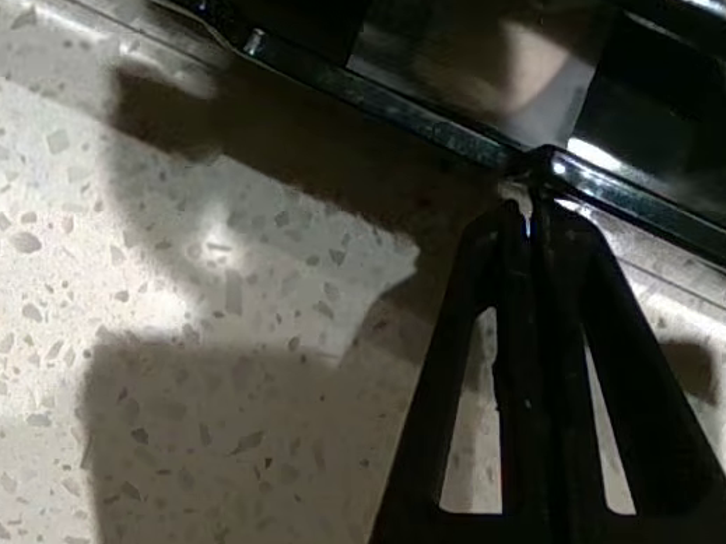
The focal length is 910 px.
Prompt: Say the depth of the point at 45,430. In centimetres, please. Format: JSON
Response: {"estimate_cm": 17.4}

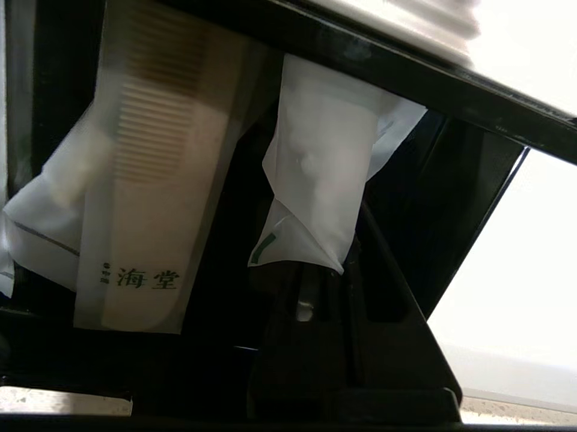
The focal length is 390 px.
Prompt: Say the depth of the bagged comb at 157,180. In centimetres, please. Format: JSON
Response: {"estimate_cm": 12.1}

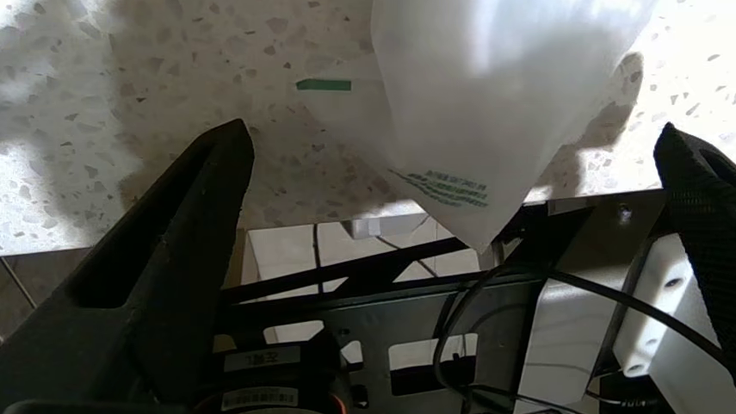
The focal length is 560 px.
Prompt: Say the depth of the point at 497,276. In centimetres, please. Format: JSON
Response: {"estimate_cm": 30.3}

